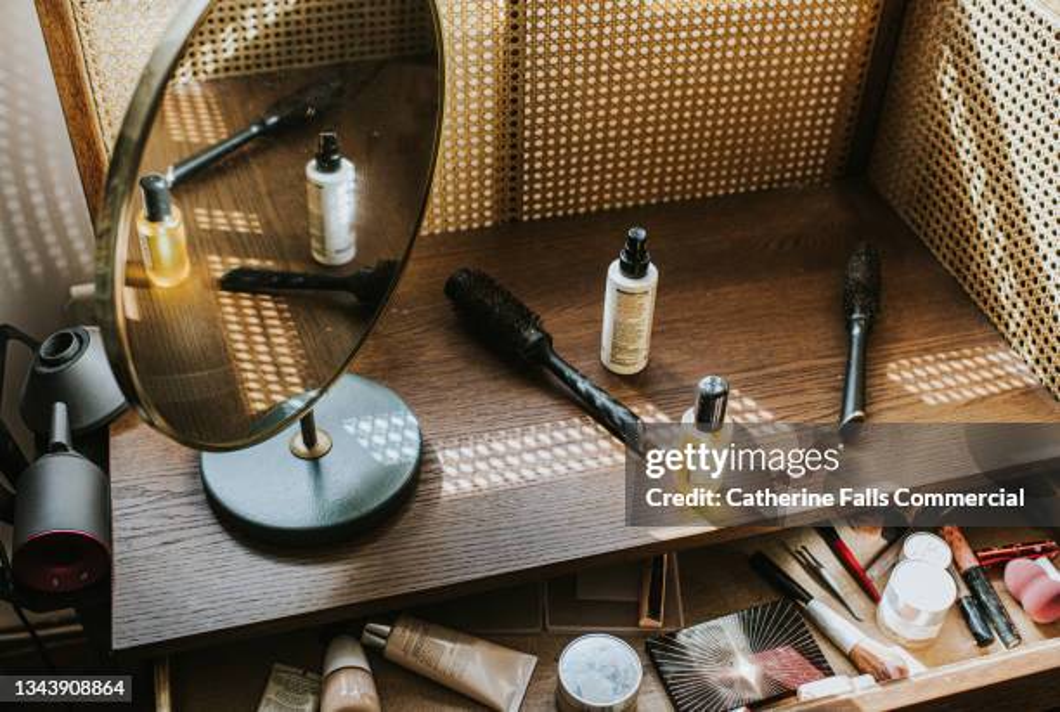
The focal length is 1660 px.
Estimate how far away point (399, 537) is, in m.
1.27
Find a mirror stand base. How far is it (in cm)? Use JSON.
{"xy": [326, 478], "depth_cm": 128.1}
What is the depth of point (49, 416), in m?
1.33
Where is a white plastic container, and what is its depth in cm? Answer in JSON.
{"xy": [629, 307], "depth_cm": 134.8}
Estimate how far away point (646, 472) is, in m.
1.32
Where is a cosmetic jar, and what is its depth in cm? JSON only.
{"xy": [915, 603], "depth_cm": 131.4}
